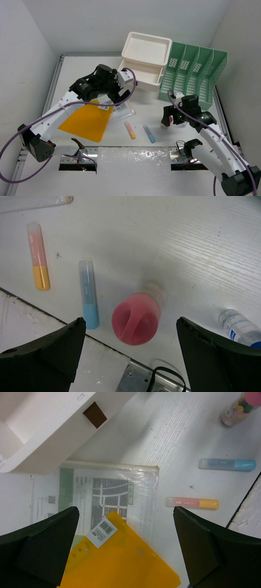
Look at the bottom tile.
**how far sideways is the blue marker seen at x=227, y=465 from the tool tip**
right 22.2 centimeters

**find the forward offset of the blue marker seen at x=227, y=465 from the fingertips along the gripper's pointing direction**
19.0 centimeters

